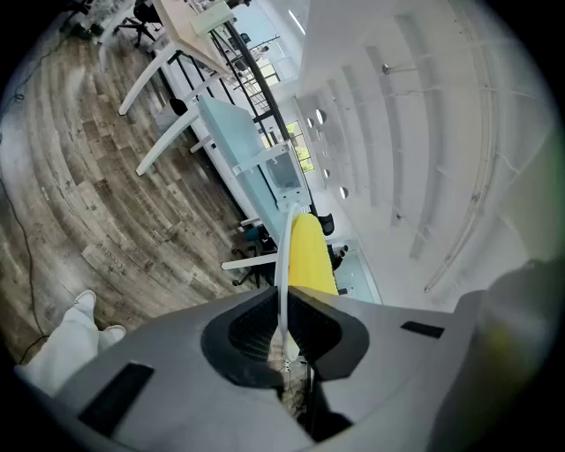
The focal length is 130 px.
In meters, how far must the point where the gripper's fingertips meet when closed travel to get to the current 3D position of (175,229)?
1.160

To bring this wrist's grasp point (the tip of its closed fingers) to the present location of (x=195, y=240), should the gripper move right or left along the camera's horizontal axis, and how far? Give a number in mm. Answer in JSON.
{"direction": "left", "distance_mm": 769}

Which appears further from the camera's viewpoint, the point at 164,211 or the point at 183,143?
the point at 183,143

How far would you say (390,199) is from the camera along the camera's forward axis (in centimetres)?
389.5

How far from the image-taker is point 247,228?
6.226ft

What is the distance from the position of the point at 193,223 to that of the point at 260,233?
0.884m

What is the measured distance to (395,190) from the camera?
3.399m

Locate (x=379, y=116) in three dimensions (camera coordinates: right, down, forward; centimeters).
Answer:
(281.1, -310.6, 269.4)

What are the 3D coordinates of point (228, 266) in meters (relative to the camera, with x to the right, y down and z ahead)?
(-0.529, 0.423, 1.246)

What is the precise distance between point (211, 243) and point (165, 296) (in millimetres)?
642

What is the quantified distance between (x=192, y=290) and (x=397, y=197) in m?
5.409

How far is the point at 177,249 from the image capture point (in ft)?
2.896

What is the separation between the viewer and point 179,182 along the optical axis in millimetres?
1022

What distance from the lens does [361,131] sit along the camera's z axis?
3775mm

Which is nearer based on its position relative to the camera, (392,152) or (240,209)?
(240,209)

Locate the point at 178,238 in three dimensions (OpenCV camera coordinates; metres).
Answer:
(-0.821, 0.121, 0.914)

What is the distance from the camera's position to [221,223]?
4.721ft

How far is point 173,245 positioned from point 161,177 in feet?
1.868

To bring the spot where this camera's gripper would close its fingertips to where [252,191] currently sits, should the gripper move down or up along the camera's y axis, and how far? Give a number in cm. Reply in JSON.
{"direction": "up", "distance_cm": 22.8}

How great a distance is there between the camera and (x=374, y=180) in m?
4.442

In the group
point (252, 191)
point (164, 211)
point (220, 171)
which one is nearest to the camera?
point (252, 191)

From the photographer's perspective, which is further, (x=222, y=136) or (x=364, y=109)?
(x=364, y=109)

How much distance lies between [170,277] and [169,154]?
106.7cm

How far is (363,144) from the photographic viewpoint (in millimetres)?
4071

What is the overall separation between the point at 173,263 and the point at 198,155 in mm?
1194

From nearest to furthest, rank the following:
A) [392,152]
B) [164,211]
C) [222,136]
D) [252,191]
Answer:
[222,136], [252,191], [164,211], [392,152]

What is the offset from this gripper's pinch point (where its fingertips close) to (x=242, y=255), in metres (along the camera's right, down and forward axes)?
(-0.471, 0.324, 1.417)
